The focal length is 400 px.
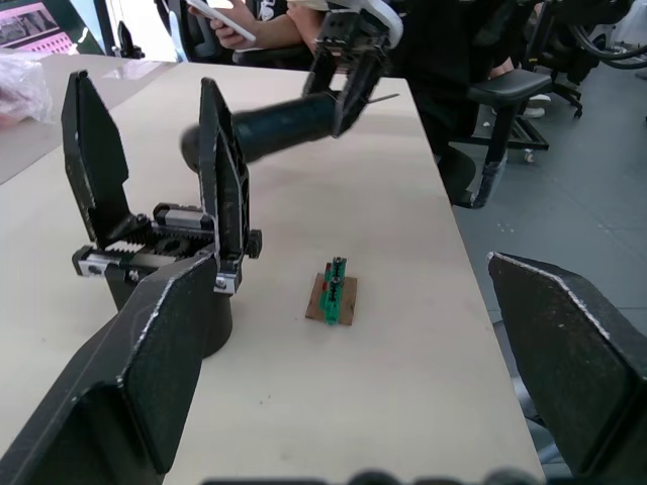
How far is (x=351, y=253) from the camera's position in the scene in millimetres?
295

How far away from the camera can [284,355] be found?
0.220m

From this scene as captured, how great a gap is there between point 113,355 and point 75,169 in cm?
13.7

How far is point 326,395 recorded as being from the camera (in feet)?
0.658

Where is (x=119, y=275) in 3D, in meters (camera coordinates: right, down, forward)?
(-0.090, 0.016, 0.175)

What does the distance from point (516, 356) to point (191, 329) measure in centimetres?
7.1

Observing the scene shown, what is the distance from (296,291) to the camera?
0.261m

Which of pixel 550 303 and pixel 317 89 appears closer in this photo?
pixel 550 303

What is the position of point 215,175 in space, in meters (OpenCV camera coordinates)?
(-0.044, -0.026, 0.162)

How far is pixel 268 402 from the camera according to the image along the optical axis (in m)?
0.196

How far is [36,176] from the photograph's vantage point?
1.162 ft

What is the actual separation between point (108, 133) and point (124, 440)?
0.152m

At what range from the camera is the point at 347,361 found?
218 millimetres

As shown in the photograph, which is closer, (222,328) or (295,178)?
(222,328)

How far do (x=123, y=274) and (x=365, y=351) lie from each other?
5.16 inches

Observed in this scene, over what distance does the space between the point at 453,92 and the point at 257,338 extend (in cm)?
87.0

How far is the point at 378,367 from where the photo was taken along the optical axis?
21.6 centimetres

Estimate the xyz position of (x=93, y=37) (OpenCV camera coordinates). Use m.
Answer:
(-0.583, -0.506, 0.997)

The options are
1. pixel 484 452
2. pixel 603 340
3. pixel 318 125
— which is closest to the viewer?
pixel 603 340

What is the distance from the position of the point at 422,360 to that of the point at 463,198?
83.3 cm

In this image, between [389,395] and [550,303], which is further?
[389,395]

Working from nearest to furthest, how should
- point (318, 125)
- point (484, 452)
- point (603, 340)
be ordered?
point (603, 340), point (484, 452), point (318, 125)

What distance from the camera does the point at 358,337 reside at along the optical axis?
0.761 ft
